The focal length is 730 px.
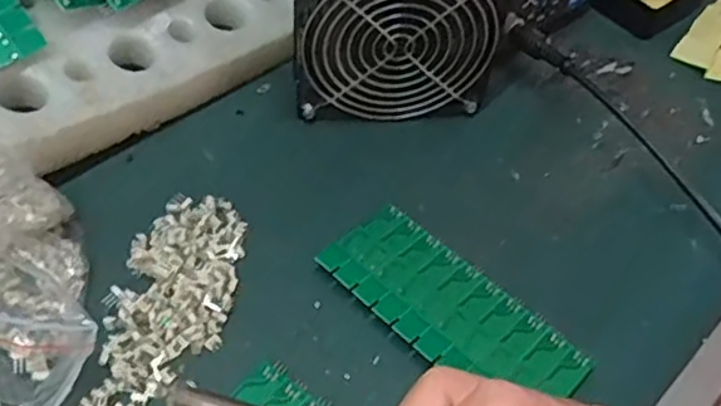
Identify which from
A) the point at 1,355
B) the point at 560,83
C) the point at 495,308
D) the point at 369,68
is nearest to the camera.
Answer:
the point at 1,355

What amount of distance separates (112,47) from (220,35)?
0.07 m

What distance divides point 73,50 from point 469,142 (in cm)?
24.4

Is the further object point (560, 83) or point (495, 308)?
point (560, 83)

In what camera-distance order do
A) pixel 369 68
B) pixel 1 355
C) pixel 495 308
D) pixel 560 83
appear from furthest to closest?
pixel 560 83 → pixel 369 68 → pixel 495 308 → pixel 1 355

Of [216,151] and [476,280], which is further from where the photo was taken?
[216,151]

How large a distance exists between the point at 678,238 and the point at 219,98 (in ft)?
0.96

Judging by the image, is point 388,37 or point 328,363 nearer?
point 328,363

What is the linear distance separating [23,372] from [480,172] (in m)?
0.28

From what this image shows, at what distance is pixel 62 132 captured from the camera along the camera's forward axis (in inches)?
15.20

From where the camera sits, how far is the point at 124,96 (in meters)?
0.41

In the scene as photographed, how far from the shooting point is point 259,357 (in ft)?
1.19

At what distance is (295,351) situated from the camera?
0.37 m

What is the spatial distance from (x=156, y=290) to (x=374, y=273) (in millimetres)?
114

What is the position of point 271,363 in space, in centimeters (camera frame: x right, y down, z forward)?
(-4.3, 7.9, 35.6)

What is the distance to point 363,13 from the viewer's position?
1.314 feet

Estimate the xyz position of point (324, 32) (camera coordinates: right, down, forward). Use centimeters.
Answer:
(-2.0, -9.6, 41.0)

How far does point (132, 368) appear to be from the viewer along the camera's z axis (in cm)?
34.6

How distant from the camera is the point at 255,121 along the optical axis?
0.46 meters

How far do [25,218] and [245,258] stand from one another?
0.11 meters

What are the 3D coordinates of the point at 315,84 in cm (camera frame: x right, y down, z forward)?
(-2.7, -7.1, 43.8)

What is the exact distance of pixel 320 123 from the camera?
0.46 m

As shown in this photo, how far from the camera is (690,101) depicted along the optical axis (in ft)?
1.66
